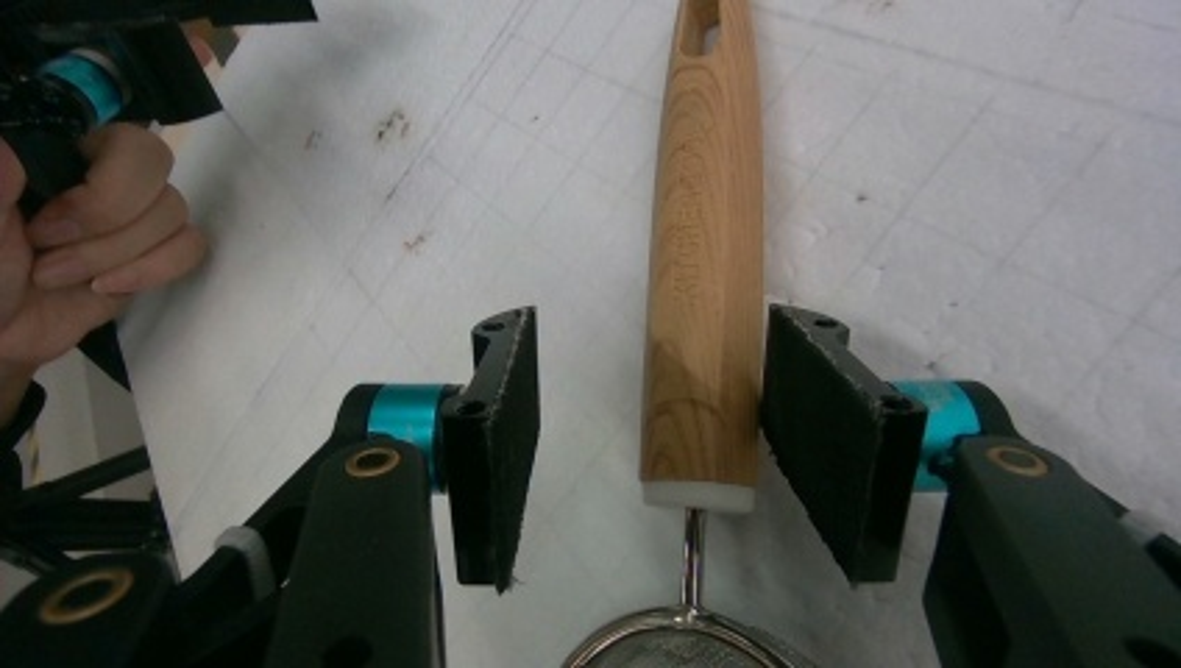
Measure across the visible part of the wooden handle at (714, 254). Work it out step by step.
Actual size ≈ 2.2 cm
Edge pixels: (652, 252), (761, 257)
Size in pixels = √((761 − 652)² + (257 − 252)²) = 109 px
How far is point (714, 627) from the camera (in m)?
0.107
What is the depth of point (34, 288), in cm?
22.9
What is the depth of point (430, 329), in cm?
17.7
